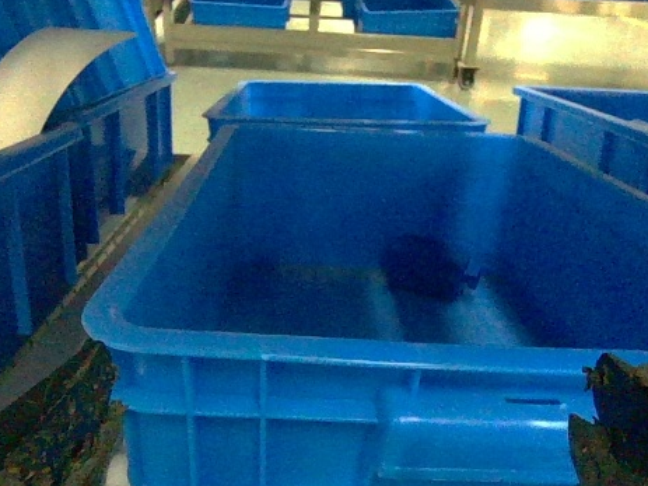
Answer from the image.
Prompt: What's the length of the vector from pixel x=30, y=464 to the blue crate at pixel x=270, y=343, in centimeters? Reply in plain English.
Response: About 11.9 cm apart.

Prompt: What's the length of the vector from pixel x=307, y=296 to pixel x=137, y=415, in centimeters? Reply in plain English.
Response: About 37.5 cm apart.

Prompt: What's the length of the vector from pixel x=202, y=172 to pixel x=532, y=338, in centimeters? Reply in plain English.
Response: About 32.2 cm apart.

